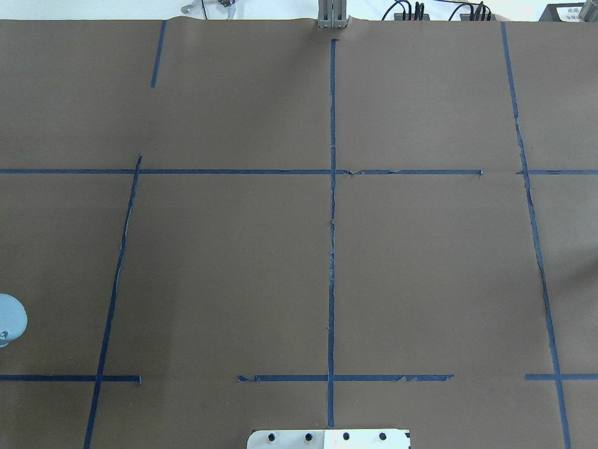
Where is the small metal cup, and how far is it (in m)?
(592, 10), 1.073 m
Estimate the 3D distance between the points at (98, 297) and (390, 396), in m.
0.56
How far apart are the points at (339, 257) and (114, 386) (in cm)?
45.1
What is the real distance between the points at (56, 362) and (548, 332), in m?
0.88
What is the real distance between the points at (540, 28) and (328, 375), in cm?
92.9
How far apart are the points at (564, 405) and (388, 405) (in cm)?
30.3
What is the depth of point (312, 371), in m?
0.76
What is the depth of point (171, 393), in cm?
74.3
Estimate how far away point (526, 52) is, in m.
1.01
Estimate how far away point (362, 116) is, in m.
0.94
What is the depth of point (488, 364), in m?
0.77
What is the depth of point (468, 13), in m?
1.12
